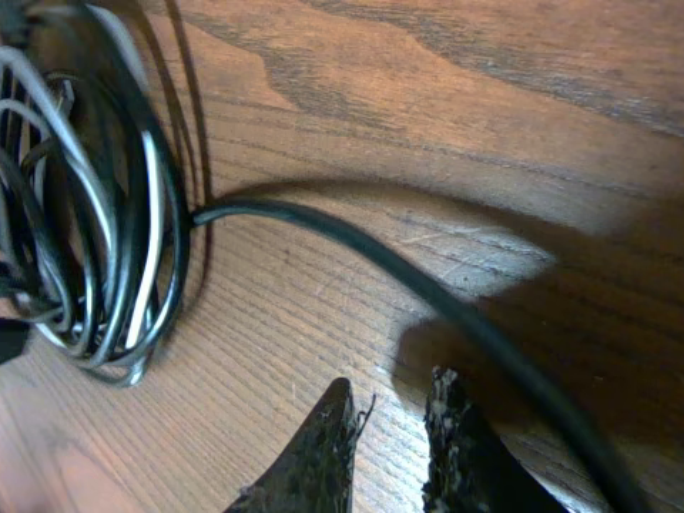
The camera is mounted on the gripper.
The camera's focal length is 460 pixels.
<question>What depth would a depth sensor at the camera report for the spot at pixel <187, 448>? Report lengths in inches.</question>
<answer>Looks like 6.9 inches.</answer>
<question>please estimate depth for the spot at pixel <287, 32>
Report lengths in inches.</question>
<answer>It's roughly 4.3 inches from the lens.</answer>
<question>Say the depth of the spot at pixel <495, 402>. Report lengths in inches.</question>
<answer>Its depth is about 3.5 inches.</answer>
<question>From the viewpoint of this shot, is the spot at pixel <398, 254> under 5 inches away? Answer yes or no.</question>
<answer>Yes.</answer>
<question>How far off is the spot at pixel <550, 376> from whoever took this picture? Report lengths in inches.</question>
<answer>3.2 inches.</answer>
